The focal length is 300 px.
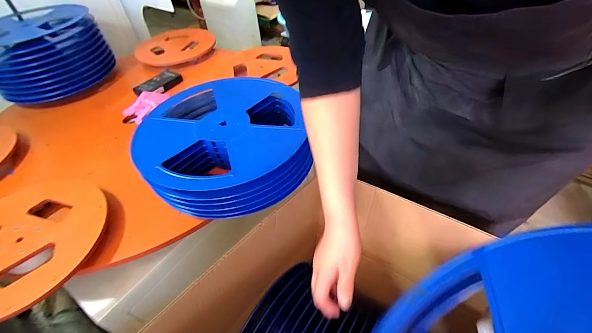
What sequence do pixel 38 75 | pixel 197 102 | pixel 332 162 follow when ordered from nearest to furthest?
pixel 332 162 → pixel 197 102 → pixel 38 75

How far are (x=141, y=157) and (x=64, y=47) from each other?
19.57 inches

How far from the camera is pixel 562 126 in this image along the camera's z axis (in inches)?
14.99

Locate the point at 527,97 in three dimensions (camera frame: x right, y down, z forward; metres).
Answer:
(0.293, -0.087, 0.374)

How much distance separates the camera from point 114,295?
563mm

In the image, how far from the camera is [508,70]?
0.968ft

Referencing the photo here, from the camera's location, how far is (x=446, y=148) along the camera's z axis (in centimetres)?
51.1

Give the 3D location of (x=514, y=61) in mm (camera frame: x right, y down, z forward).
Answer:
(193, -93, 261)

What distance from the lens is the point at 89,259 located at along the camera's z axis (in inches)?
19.16

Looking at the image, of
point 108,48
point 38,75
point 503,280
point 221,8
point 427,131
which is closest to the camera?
point 503,280

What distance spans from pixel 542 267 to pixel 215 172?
51.7 cm

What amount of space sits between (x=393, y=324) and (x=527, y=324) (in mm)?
137

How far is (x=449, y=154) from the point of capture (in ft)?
1.67

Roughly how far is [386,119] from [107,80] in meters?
0.85

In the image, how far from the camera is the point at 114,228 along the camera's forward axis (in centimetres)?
53.3

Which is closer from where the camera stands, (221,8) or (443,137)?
(443,137)

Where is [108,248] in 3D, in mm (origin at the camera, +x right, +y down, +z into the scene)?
(-322, 140, 512)

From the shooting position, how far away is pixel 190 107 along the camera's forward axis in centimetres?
64.7

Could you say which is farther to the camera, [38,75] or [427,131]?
[38,75]

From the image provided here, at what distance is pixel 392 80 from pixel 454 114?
0.12 m

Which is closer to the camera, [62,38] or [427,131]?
[427,131]

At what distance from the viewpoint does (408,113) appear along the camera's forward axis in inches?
21.09

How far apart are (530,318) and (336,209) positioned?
0.23 m
